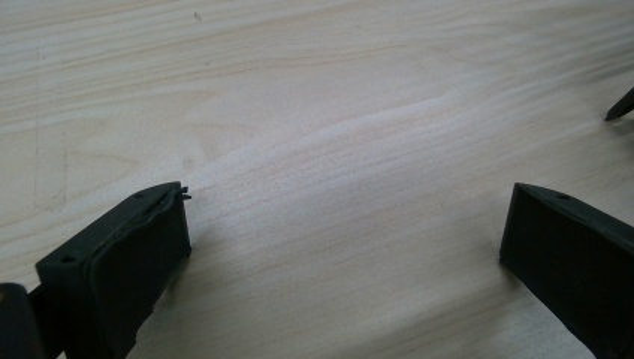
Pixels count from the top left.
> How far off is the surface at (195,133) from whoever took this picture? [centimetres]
Roughly 13.3 centimetres from the viewpoint.
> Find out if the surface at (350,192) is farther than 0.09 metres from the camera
yes
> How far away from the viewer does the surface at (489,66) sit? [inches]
The surface at (489,66) sits about 6.0 inches away.
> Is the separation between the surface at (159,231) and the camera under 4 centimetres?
no
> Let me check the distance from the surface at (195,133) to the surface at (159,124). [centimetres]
Somewhere around 1.6 centimetres.
